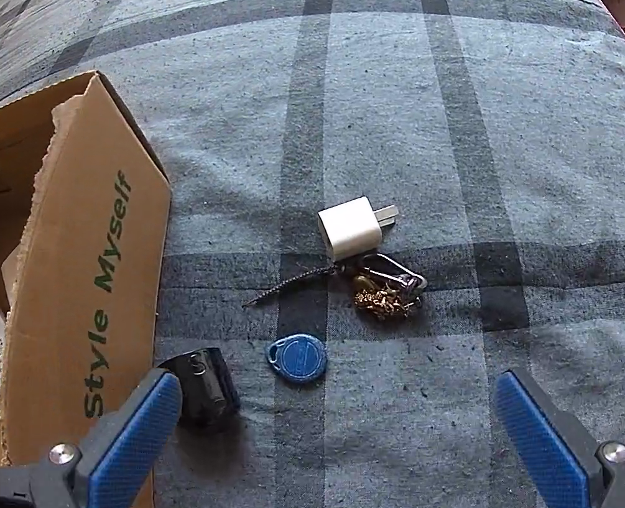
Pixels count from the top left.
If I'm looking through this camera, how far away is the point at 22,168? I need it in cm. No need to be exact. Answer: The point at 22,168 lies at roughly 22 cm from the camera.
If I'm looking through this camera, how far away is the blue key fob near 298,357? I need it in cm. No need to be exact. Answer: The blue key fob near 298,357 lies at roughly 20 cm from the camera.
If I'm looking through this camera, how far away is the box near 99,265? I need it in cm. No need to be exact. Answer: The box near 99,265 lies at roughly 17 cm from the camera.
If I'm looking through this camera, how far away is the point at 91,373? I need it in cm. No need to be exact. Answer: The point at 91,373 lies at roughly 15 cm from the camera.
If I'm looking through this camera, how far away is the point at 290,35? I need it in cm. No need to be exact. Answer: The point at 290,35 lies at roughly 31 cm from the camera.
